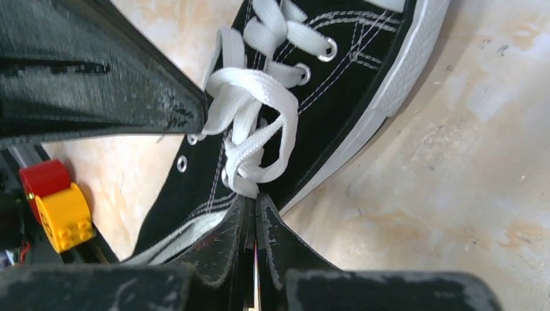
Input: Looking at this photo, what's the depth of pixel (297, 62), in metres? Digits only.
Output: 0.150
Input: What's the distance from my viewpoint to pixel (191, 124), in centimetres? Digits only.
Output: 12.0
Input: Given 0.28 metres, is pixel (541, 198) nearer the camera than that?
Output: Yes
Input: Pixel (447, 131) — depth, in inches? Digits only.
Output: 5.9
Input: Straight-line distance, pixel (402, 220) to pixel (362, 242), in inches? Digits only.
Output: 0.9
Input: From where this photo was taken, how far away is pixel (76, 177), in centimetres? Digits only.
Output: 32.0
